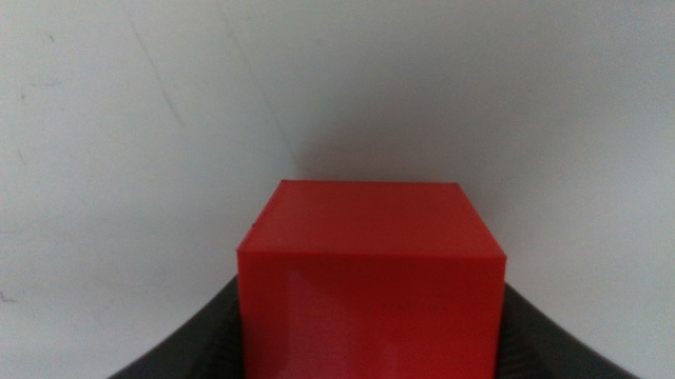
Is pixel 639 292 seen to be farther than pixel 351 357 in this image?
Yes

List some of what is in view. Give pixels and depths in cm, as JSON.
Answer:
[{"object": "red cube", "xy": [368, 279], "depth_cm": 9.3}]

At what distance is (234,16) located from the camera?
0.13 m

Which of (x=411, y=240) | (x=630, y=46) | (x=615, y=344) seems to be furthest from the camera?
(x=615, y=344)

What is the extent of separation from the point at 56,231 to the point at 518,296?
13.7cm

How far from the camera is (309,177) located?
0.14 meters

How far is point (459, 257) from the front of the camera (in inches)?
3.59

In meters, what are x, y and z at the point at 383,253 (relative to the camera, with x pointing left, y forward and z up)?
(-0.009, 0.091, -0.012)

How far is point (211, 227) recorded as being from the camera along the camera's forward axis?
0.15 m

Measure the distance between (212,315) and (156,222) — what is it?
6.5 cm

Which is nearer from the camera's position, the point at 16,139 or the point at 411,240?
the point at 411,240

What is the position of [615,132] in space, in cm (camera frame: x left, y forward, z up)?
(-7.7, 13.2, 1.6)

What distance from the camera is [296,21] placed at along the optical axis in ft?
0.42

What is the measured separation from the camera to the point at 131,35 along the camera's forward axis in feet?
0.44

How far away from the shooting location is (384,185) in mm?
137

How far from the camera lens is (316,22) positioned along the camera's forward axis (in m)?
0.13

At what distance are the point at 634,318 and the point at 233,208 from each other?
5.03 inches

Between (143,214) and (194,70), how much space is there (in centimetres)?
4.8
